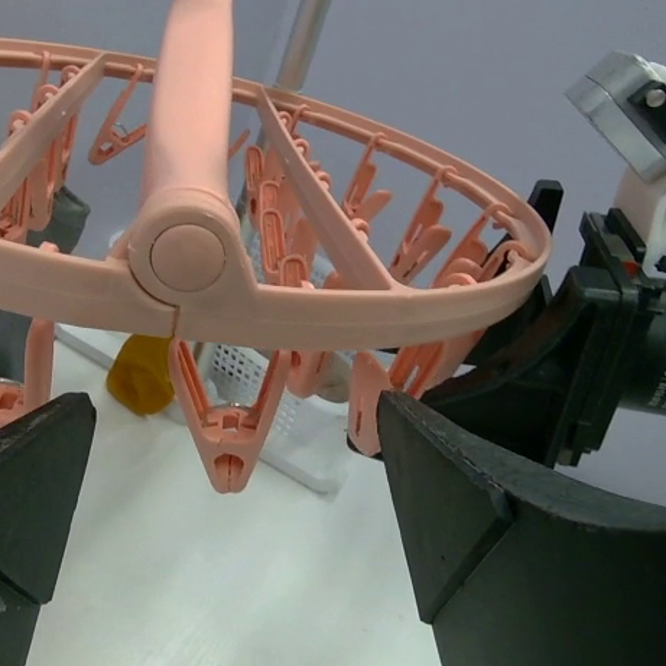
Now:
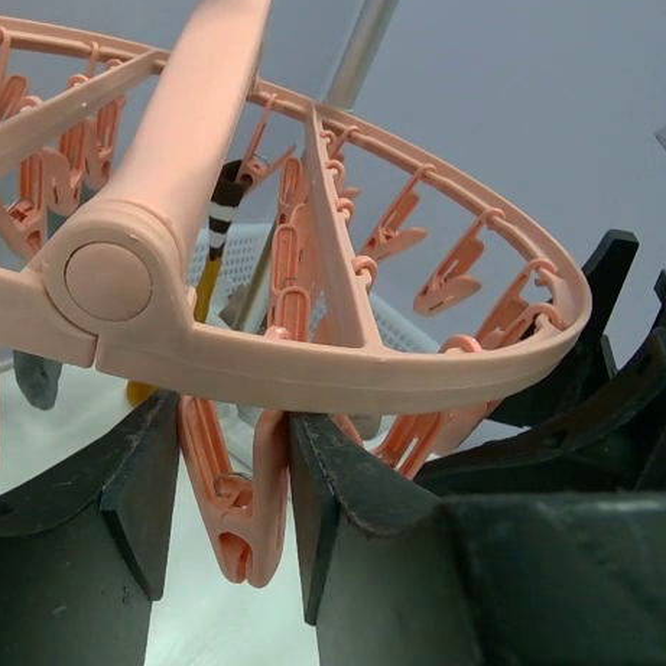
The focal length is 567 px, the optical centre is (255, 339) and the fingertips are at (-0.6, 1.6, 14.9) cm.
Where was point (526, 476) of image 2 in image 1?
[482, 402]
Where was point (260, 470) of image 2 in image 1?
[271, 399]
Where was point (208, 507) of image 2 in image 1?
[205, 437]
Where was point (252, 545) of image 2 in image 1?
[245, 459]
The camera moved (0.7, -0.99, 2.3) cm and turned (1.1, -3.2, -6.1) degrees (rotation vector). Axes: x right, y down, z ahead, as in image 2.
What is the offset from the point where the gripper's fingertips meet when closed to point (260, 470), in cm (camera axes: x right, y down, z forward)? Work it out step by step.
Same point in image 1: (271, 399)
Lens distortion: small
With the camera's turn undone = (271, 399) rotated by (-1.1, 3.2, 6.1) degrees = (296, 413)
Parallax in y = 413 - 470 = -57 px
Pixels from centre = 413 - 339 = 74 px
Depth = (focal length × move down - pixels from centre × move ahead) / parallax = (567 × (-0.99) - 74 × 2.3) / (-57) = (-561.33 - 170.2) / (-57) = -731.53 / (-57) = 12.8 cm
Right of the camera = (x - centre x) × depth / focal length = (260 - 255) × 12.8 / 567 = 0.1 cm
Down from the camera = (y - centre y) × depth / focal length = (470 - 339) × 12.8 / 567 = 3.0 cm
Offset = (right, down, depth) - fingertips = (0.1, 3.0, 12.8) - (-0.6, 1.6, 14.9) = (0.7, 1.4, -2.1) cm
Between the fingers? yes
